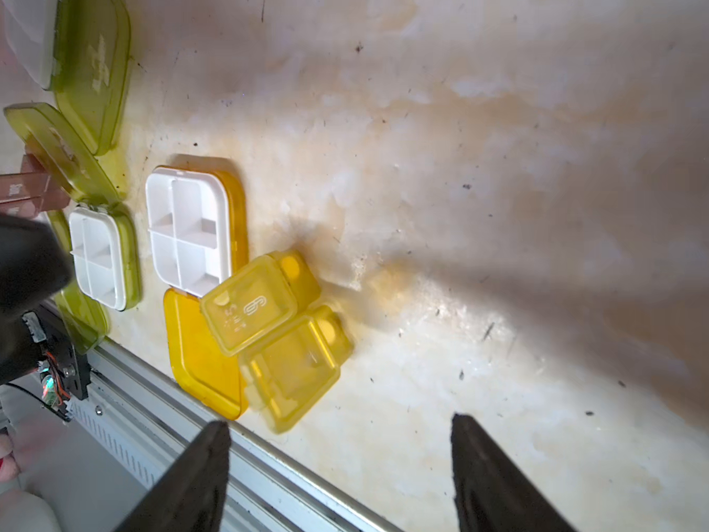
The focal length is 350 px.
Prompt: What's the planar correction from the current tool axis to the white tray at <187, 198>? Roughly is fine.
Response: 8 centimetres left and 3 centimetres up

Prompt: Quick check: fingertips to the white tray at <187, 198>, along the approach axis, how far? Roughly is fine.
Response: Roughly 11 centimetres

